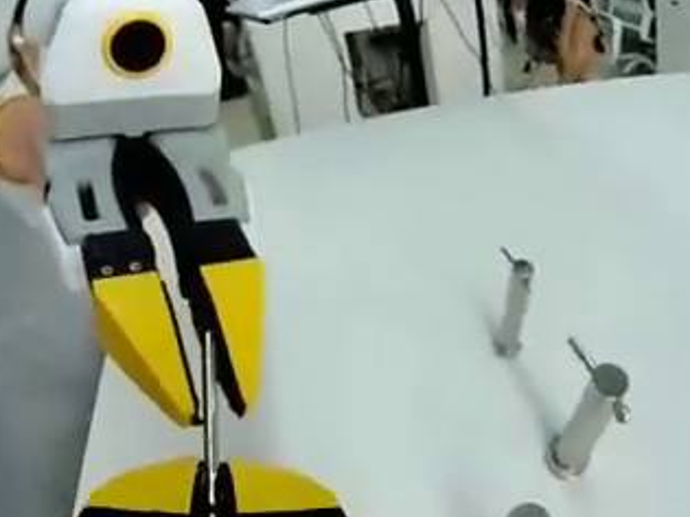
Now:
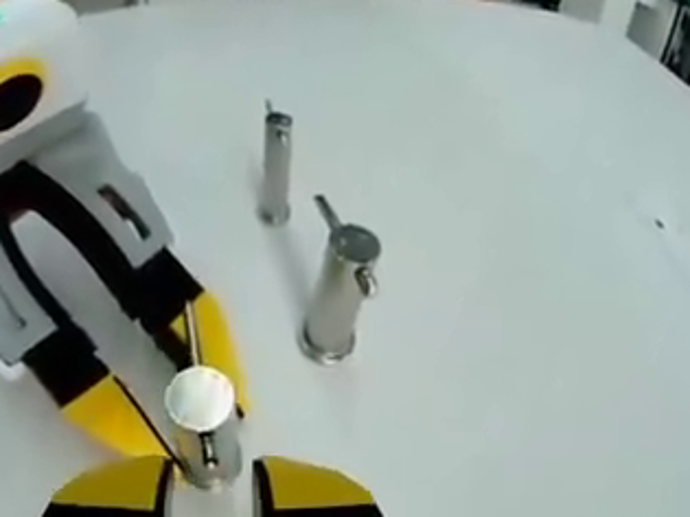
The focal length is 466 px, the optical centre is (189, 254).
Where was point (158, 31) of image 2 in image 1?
[342, 160]
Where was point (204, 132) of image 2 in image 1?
[424, 268]
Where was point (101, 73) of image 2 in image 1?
[303, 208]
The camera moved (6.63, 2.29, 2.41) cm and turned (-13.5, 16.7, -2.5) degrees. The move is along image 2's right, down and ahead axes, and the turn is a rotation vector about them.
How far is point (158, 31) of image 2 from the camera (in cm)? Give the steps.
In image 1: (342, 160)
Lens distortion: too large to triangulate
Depth ≈ 45.4 cm
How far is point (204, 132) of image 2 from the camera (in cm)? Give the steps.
In image 1: (424, 268)
Lens distortion: too large to triangulate
Depth ≈ 31.6 cm
